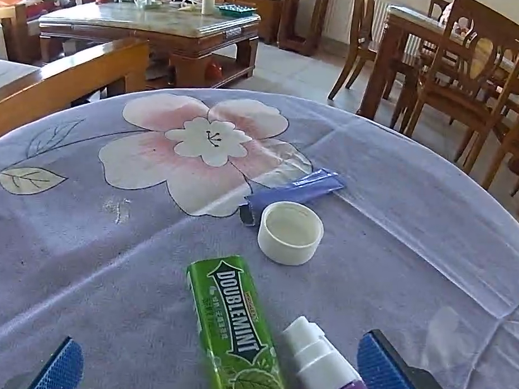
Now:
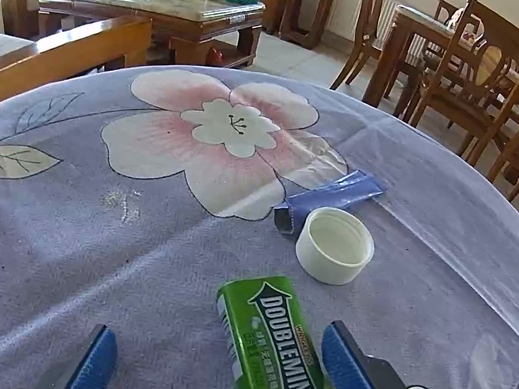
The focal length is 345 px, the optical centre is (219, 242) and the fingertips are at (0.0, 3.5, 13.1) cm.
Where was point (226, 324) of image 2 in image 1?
[191, 293]
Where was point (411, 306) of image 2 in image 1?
[365, 282]
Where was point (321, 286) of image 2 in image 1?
[278, 266]
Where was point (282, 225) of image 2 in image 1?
[246, 219]
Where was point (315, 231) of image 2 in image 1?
[271, 221]
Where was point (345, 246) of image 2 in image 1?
[298, 232]
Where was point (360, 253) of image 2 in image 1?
[311, 237]
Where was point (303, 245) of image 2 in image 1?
[261, 233]
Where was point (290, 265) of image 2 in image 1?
[253, 251]
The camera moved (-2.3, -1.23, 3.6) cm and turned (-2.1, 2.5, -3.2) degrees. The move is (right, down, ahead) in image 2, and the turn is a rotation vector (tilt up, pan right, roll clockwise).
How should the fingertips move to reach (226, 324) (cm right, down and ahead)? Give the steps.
In image 1: (191, 293)
Lens distortion: small
Corrected for the turn = (191, 293) rotated by (2.1, -2.5, 3.2) degrees = (173, 278)
Shift in x = 173 − 226 = -53 px
Pixels from centre = 173 − 219 = -46 px
Depth = (focal length × move right − pixels from centre × move ahead) ÷ shift = (345 × (-2.3) − (-46) × 3.6) ÷ (-53) = (-793.5 − (-165.6)) ÷ (-53) = -627.9 ÷ (-53) = 11.8 cm
Right of the camera = (x − centre x) × depth ÷ focal length = (226 − 219) × 11.8 ÷ 345 = 0.2 cm
Down from the camera = (y − centre y) × depth ÷ focal length = (324 − 242) × 11.8 ÷ 345 = 2.8 cm
From the fingertips = (right, down, depth) − fingertips = (0.2, 2.8, 11.8) − (0.0, 3.5, 13.1) = (0.2, -0.7, -1.3) cm
Between the fingers? yes
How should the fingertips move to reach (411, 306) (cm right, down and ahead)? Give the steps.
In image 1: (365, 282)
Lens distortion: too large to triangulate
Depth by eye ≈ 15.4 cm
Right of the camera ≈ 9.8 cm
Down from the camera ≈ 3.3 cm
From the fingertips = (right, down, depth) − fingertips = (9.8, 3.3, 15.4) − (0.0, 3.5, 13.1) = (9.8, -0.2, 2.3) cm
Between the fingers? no
